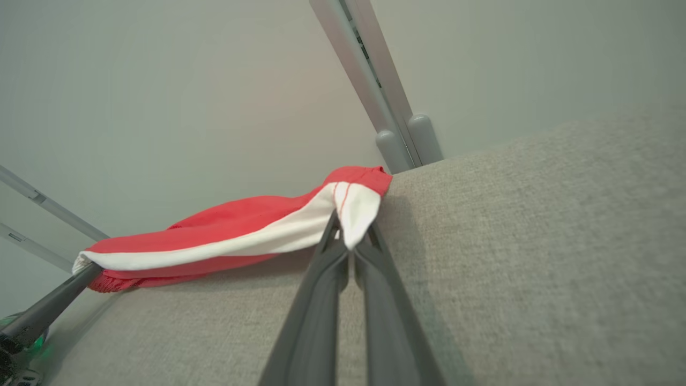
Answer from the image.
farther item, the point at x=407, y=126 vs the point at x=267, y=43: The point at x=407, y=126
the point at x=611, y=338 depth (from camera): 7.5 centimetres
the point at x=88, y=332 farther than the point at x=516, y=351 by: 14.6 centimetres
estimated depth of the point at x=140, y=26: 39.5 centimetres
